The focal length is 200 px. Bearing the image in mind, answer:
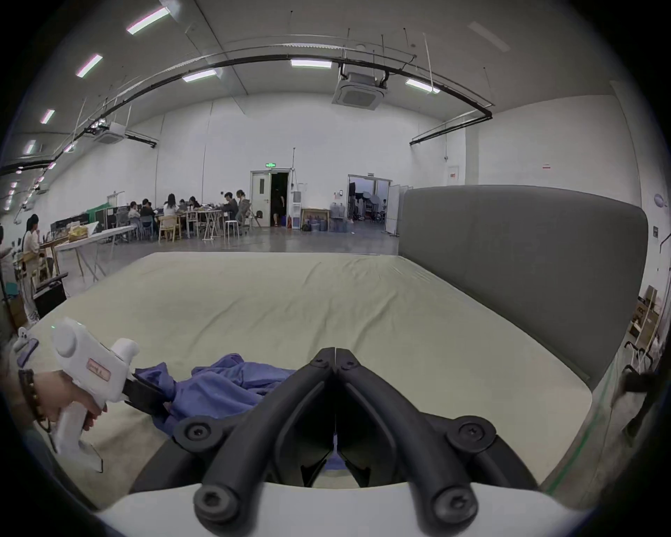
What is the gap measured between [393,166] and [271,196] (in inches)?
191.42

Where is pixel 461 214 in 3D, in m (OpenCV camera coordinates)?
(0.590, -0.252, 0.788)

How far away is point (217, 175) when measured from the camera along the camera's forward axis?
6.032 metres

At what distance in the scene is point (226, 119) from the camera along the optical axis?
17.503 feet

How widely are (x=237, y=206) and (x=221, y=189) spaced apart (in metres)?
2.433

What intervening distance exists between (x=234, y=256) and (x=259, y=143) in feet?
22.569

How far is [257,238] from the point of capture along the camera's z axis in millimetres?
4842

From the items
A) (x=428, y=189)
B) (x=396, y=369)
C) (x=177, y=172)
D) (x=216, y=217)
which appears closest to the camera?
(x=396, y=369)

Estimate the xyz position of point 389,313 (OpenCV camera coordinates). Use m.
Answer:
(0.176, 0.144, 0.617)

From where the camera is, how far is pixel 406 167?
6996 mm

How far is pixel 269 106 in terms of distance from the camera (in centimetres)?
546.1

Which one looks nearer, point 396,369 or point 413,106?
point 396,369

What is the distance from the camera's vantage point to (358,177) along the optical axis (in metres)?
6.938

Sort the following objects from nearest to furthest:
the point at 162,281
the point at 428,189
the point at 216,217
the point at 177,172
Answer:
the point at 162,281 < the point at 428,189 < the point at 216,217 < the point at 177,172

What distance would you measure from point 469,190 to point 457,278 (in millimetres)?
415

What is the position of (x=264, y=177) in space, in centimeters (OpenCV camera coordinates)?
(-257.3, -331.4, 641.1)

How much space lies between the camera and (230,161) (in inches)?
234.58

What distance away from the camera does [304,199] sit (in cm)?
687.9

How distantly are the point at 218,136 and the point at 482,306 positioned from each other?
28.267 ft

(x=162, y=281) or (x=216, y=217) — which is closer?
(x=162, y=281)

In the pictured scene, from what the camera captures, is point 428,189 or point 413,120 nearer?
point 428,189

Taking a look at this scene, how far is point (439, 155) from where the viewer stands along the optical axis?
6.932 m

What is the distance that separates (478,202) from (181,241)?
579.4cm
